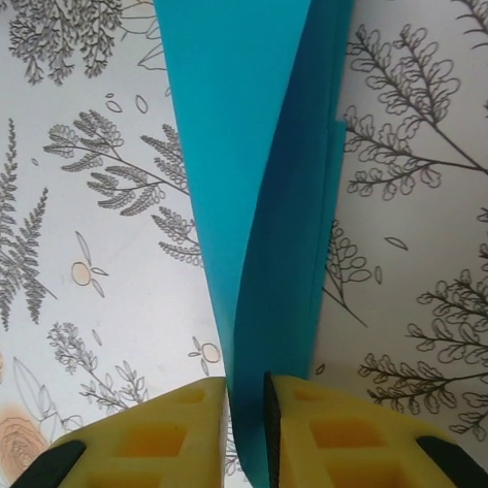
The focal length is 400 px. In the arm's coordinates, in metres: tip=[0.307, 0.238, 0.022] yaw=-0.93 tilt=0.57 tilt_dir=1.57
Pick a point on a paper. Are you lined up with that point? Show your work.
Paper: pixel (261, 148)
Going straight down, the gripper lands at: (248, 393)
Gap right in the image ≈ 0.005 m
Gap up in the image ≈ 0.056 m
Image right, in the arm's axes = (cos(yaw), sin(yaw)) = (cos(-0.93), sin(-0.93)) = (0.598, -0.802)
Image up, in the arm's axes = (-sin(yaw), cos(yaw)) = (0.802, 0.598)
Move = gap right × image right + gap up × image up = 0.005 × (0.598, -0.802) + 0.056 × (0.802, 0.598) = (0.048, 0.029) m
New position = tip + move = (0.307, 0.238) + (0.048, 0.029) = (0.355, 0.267) m
Distance to move = √(0.048² + 0.029²) = 0.056 m
Lined up (within 0.02 m)? 0.056 ≥ 0.02, so no
